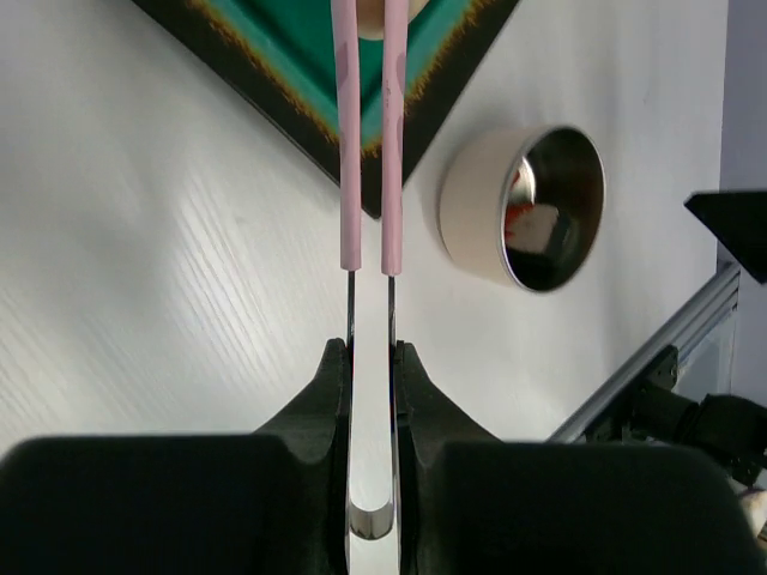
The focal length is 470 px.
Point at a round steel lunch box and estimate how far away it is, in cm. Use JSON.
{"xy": [473, 216], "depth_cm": 30.6}
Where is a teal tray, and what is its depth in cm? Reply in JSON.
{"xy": [282, 49], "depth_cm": 24.0}
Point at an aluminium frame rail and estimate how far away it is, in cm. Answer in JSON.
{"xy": [638, 364], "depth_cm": 58.6}
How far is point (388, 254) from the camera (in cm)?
13.0
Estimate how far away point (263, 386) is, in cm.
28.9
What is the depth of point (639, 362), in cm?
58.8
